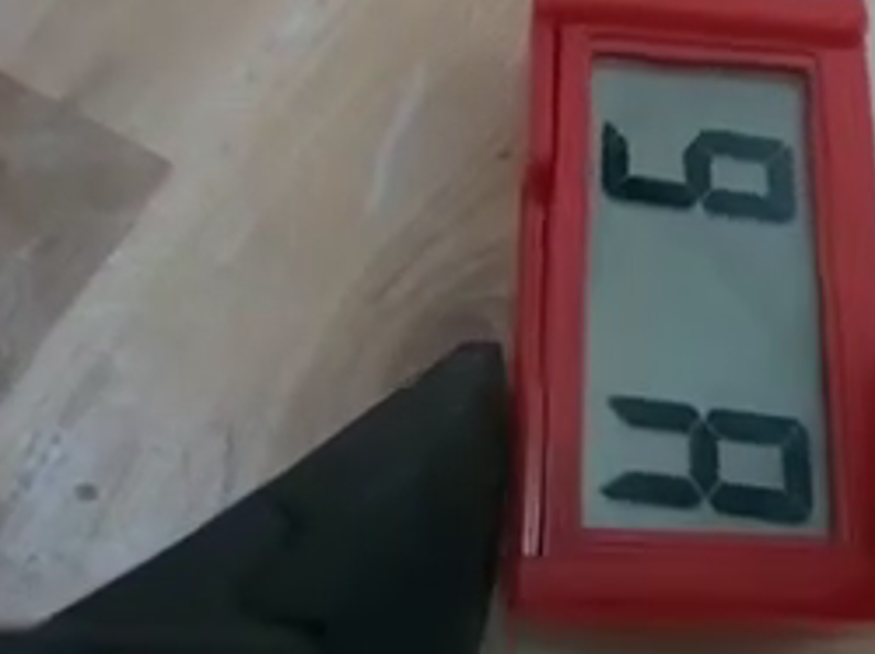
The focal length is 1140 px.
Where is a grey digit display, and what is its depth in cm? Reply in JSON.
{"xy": [715, 347], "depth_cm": 9.8}
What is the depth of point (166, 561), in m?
0.064
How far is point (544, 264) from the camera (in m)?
0.099
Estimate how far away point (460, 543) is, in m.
0.083
